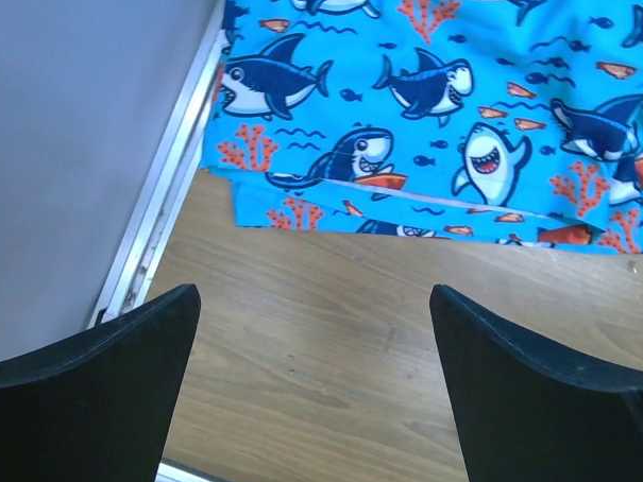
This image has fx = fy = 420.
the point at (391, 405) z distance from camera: 34.8 cm.
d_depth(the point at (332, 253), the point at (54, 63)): 12.5 cm.
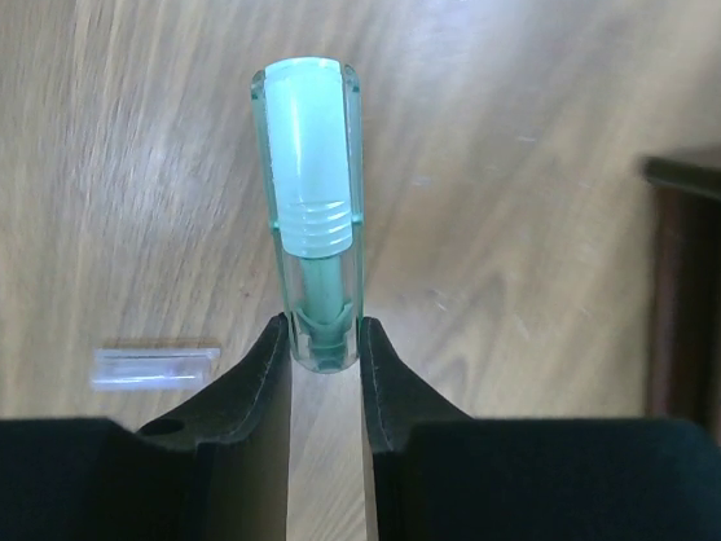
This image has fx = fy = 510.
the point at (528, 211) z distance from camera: 17.5 cm.
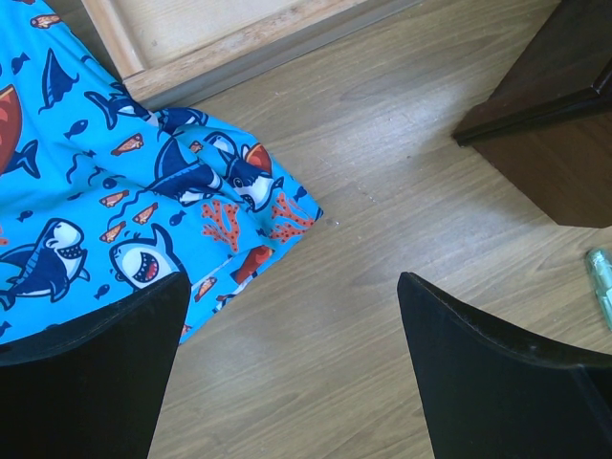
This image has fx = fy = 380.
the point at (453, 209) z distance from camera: 33.2 cm.
